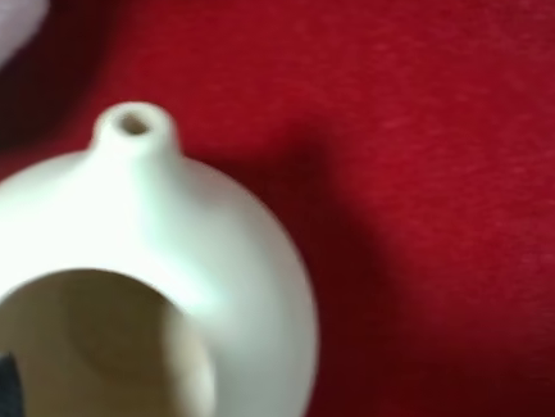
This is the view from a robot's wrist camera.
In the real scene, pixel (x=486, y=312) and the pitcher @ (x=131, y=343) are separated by 93 mm, point to point.
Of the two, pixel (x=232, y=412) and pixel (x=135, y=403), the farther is pixel (x=135, y=403).
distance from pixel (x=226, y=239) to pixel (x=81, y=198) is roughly 28 mm
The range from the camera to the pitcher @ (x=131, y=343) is 203 mm.
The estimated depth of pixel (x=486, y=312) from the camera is 202 mm.
